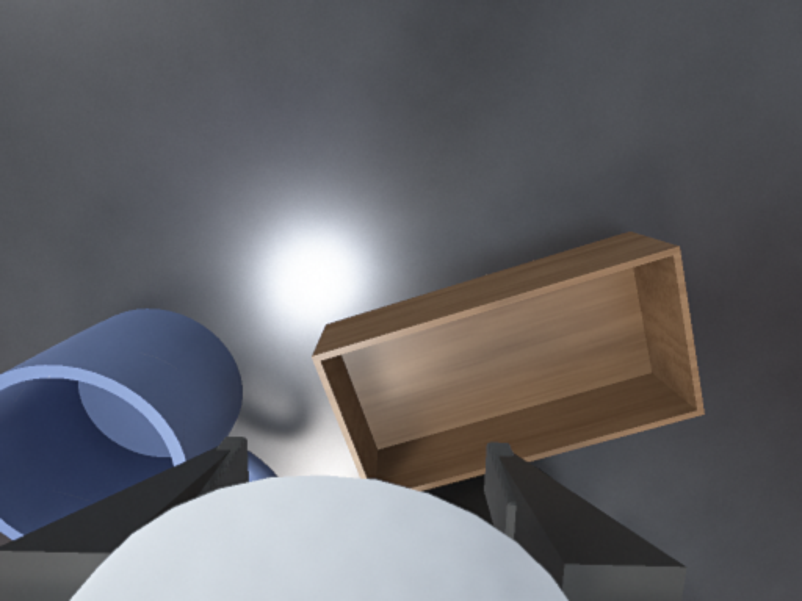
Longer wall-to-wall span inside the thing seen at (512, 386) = 12.9 cm
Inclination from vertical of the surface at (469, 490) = 0°
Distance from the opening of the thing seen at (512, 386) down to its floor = 3.3 cm
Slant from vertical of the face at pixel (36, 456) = 1°
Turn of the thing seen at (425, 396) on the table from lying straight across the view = 18°
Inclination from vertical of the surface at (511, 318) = 90°
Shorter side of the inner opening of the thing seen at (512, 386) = 6.3 cm
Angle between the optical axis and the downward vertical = 17°
